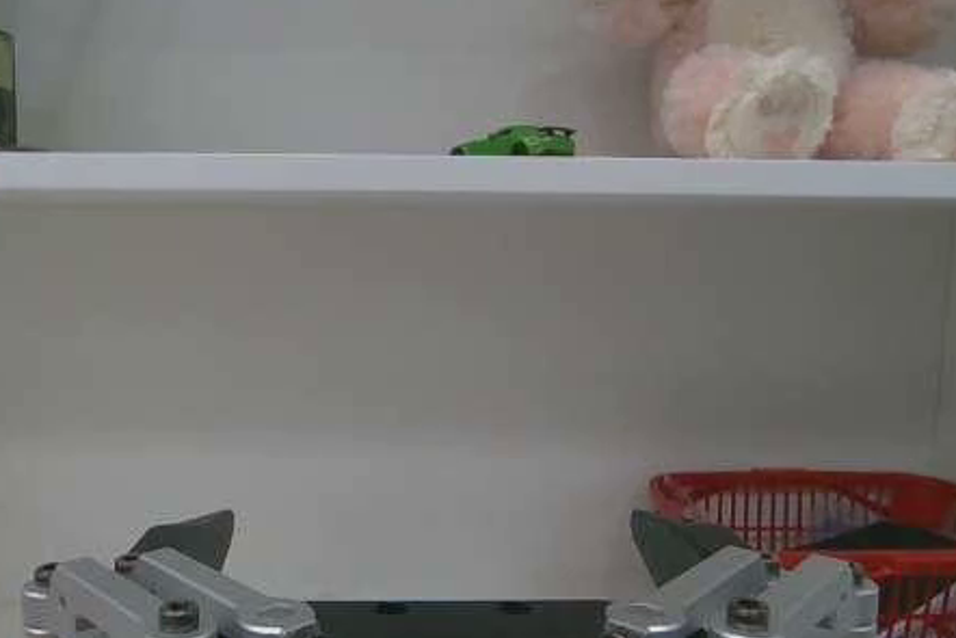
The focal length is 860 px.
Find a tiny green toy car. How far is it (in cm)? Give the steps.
Position in the image: (524, 137)
Endpoints: (472, 141), (574, 141)
Size in the image = 574 - 472 = 102 px
Actual size ≈ 6.1 cm
Distance from the camera = focal length · actual size / size in the image = 860 · 6.1 / 102 = 51.4 cm
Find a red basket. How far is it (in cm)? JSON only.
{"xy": [937, 591], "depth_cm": 52.8}
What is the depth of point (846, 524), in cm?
68.9
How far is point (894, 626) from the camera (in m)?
0.532
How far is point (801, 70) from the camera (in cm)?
44.7
